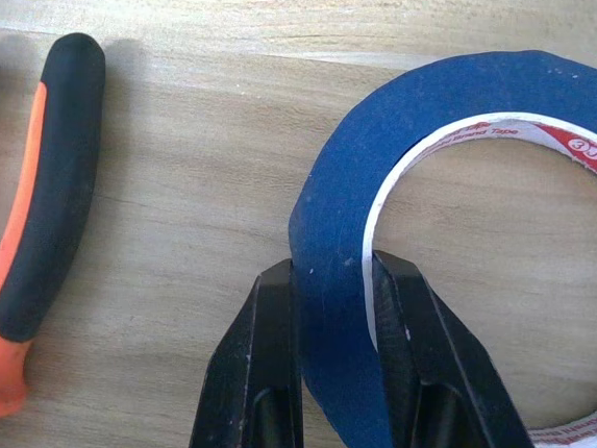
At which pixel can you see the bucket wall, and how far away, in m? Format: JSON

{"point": null, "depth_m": null}

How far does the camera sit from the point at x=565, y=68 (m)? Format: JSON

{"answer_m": 0.105}

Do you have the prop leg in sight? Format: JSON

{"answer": false}

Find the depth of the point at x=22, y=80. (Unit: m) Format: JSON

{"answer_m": 0.125}

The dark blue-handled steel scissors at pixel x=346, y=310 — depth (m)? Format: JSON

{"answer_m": null}

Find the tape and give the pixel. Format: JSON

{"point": [347, 276]}

